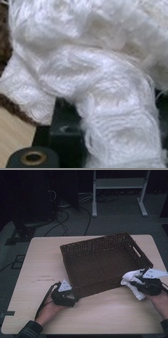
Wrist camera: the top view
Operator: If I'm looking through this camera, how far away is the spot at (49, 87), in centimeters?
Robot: The depth is 9.0 centimeters.
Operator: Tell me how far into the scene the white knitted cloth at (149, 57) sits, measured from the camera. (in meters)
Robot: Approximately 0.084 meters.
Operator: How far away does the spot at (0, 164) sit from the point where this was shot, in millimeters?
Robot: Approximately 179 millimeters.
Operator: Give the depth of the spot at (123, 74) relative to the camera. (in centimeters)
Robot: 8.1 centimeters or so.
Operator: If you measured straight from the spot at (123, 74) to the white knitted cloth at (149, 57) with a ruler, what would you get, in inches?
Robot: I'd say 0.4 inches.
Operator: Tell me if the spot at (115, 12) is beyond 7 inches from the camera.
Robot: no
